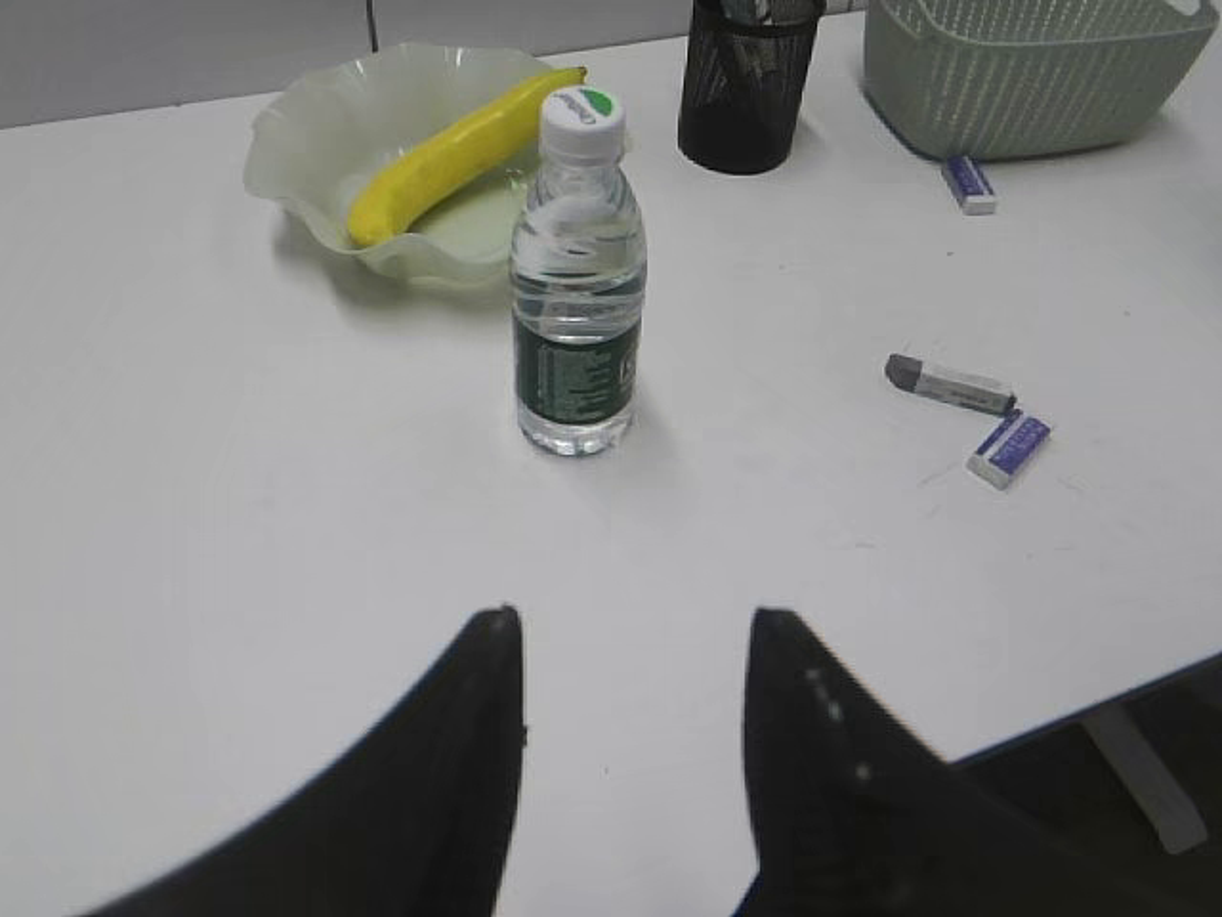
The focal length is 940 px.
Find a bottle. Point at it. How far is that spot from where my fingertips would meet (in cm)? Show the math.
Where the fingertips would meet: pixel (633, 700), depth ≈ 12.0 cm
Bottle: pixel (577, 287), depth ≈ 37.4 cm
Forward = object depth - fingertip depth = 37.4 - 12.0 = 25.4 cm
Right of the fingertips ≈ -1.6 cm
Down from the fingertips ≈ -8.9 cm
Distance = √(forward² + right² + down²) = √(25.4² + (-1.6)² + (-8.9)²) = 27.0 cm
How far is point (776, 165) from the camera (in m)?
0.62
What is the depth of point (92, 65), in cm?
59.7
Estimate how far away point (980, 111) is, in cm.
59.7
